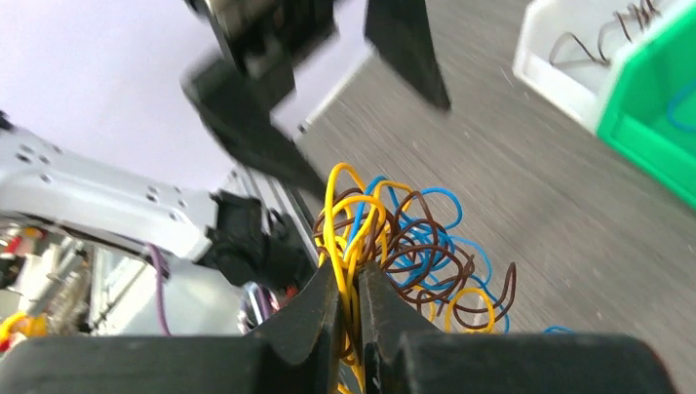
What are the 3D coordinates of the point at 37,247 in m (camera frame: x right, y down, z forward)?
(-0.933, 0.152, 1.270)

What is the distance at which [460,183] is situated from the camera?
1.487 feet

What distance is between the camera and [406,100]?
57.4 cm

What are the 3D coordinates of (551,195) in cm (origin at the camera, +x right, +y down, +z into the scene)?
(18.6, -0.1, 38.0)

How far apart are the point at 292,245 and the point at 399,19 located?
388mm

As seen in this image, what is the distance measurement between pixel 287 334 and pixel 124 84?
2.249 ft

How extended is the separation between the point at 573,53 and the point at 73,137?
0.698 m

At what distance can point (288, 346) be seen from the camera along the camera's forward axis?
72 millimetres

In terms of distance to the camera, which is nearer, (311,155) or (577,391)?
(577,391)

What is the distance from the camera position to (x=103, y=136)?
2.228ft

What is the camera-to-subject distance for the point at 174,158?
0.748 metres

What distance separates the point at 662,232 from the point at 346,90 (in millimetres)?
487

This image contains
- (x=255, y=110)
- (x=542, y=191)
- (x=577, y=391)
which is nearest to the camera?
(x=577, y=391)

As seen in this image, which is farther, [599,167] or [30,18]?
[30,18]

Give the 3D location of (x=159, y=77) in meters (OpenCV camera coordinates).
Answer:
(-0.291, -0.184, 0.664)

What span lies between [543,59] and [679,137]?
0.144 metres

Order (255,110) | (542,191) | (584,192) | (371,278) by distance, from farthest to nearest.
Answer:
(542,191) → (584,192) → (255,110) → (371,278)

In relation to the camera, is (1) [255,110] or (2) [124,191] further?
(2) [124,191]

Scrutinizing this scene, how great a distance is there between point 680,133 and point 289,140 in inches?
12.47

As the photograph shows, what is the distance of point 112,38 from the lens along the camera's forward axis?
2.007ft

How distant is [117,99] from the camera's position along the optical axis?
2.159 feet

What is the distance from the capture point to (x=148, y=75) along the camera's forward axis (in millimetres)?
657

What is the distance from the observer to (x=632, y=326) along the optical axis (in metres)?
0.295
